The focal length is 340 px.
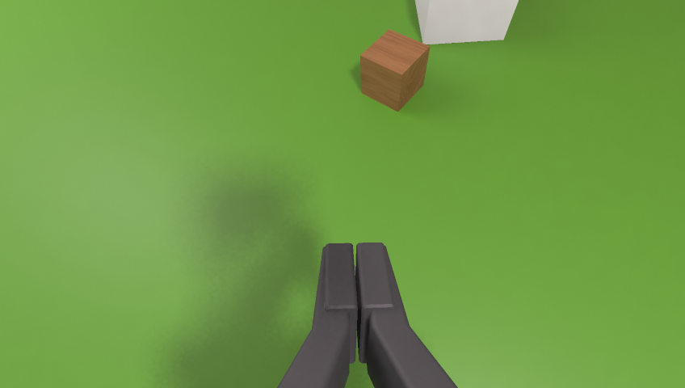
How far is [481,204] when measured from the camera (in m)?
0.238

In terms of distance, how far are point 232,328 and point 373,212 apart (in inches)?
4.71

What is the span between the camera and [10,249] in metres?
0.248

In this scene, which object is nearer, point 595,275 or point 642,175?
point 595,275

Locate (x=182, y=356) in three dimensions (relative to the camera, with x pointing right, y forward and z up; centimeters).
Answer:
(-9.6, 20.3, -9.8)

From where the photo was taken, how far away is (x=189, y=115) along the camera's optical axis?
302 mm

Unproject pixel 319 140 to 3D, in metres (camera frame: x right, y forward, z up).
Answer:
(-0.019, 0.277, 0.044)

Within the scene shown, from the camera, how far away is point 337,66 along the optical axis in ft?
1.051

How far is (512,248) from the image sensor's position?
22.1 cm

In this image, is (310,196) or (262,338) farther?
(310,196)

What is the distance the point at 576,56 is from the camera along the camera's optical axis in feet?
0.996

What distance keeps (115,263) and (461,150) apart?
26.7 cm

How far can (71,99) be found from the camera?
0.325 meters

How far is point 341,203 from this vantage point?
0.247 meters

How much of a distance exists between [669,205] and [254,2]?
1.389ft

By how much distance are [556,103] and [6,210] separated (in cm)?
45.3

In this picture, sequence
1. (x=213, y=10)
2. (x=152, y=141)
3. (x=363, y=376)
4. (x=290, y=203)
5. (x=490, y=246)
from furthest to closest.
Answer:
(x=213, y=10) → (x=152, y=141) → (x=290, y=203) → (x=490, y=246) → (x=363, y=376)
